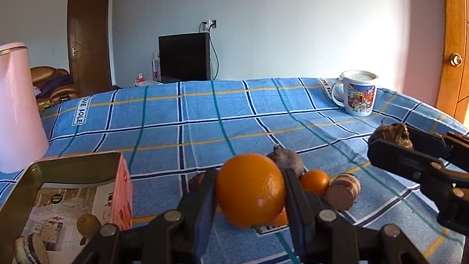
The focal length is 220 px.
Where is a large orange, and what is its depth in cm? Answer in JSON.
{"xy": [251, 191], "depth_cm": 9.4}
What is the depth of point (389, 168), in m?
0.12
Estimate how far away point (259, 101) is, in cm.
49.4
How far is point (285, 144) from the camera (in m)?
0.35
